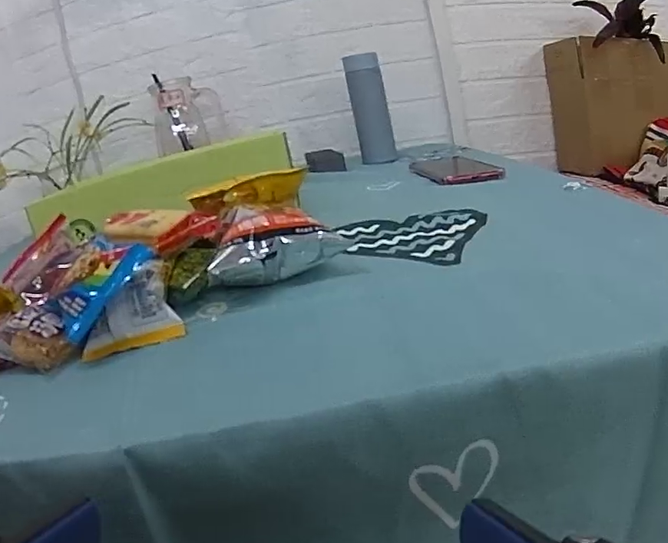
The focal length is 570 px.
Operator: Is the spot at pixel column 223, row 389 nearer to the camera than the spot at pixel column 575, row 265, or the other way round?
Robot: spot at pixel column 223, row 389
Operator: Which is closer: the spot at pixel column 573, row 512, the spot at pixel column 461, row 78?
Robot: spot at pixel column 573, row 512
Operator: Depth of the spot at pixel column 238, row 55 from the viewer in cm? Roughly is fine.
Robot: 98
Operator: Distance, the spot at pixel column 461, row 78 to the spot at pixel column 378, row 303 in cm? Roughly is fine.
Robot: 82
